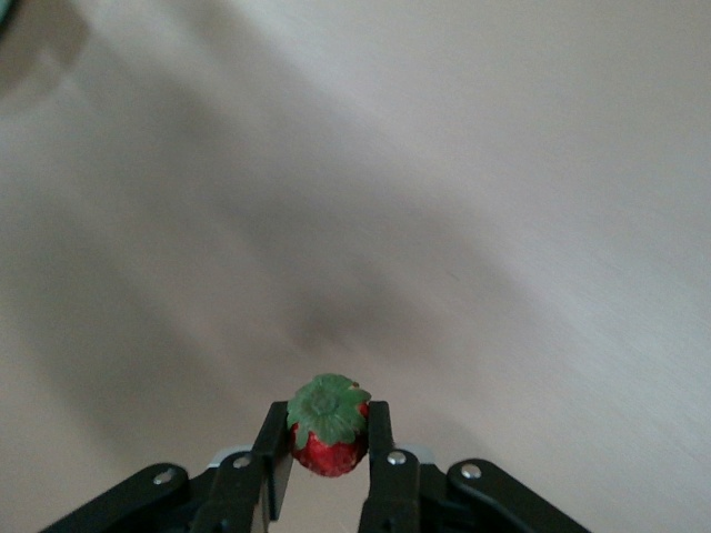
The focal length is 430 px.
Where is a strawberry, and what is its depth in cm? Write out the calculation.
Pixel: (327, 419)
Opposite edges: (324, 475), (331, 373)
Apparent size = √((331 - 324)² + (475 - 373)²) = 102 px
Actual size ≈ 3.3 cm
Depth = focal length · actual size / apparent size = 430 · 3.3 / 102 = 13.9 cm
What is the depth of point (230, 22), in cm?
25.5
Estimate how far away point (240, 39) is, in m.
0.25
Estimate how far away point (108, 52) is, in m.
0.28
